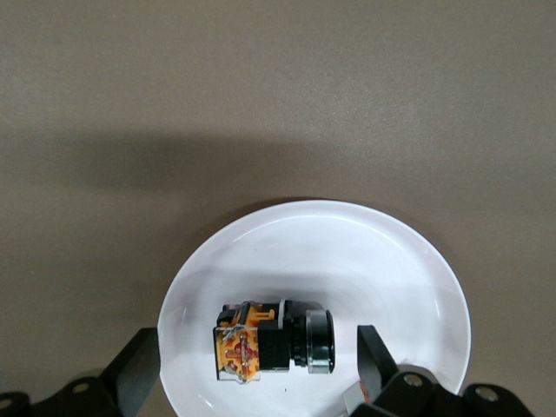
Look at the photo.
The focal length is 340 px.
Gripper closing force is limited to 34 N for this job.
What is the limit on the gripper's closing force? The gripper's closing force is limited to 34 N.
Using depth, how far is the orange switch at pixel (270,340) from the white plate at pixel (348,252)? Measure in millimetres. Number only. 67
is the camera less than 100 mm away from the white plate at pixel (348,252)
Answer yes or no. no
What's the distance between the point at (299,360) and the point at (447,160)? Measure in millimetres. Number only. 142
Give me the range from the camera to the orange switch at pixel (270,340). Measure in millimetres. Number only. 182
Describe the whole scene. A round white plate sits on a plain brownish-grey surface, with a black and orange push-button switch lying on it. Two black gripper fingers reach in from the bottom corners, one on either side of the switch. A soft shadow falls across the surface to the left of the plate.
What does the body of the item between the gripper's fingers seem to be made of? It seems to be mostly plastic, with a shiny metal-looking ring near one end.
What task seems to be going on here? The gripper seems to be either picking up a switch from a plate or placing it there.
